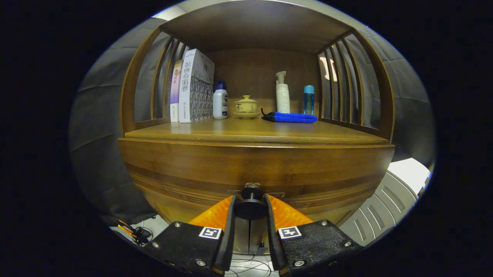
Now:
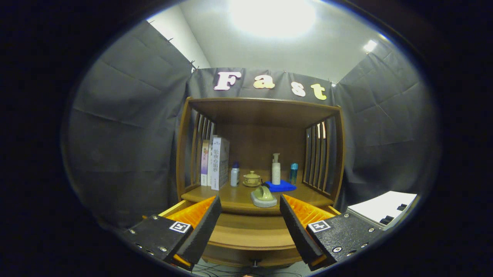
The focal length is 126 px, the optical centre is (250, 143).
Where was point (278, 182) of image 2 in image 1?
[287, 111]
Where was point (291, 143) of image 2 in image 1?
[300, 68]
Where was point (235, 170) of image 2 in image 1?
[220, 91]
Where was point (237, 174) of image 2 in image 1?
[222, 98]
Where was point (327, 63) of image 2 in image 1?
out of view
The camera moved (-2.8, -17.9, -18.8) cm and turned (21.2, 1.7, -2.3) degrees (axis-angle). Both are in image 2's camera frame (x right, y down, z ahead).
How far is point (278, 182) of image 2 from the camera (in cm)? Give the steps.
Match in image 1: (287, 111)
Lens distortion: too large to triangulate
Depth by eye ≈ 58.7 cm
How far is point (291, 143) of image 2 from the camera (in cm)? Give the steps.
Match in image 1: (300, 68)
Lens distortion: too large to triangulate
Depth by eye ≈ 70.2 cm
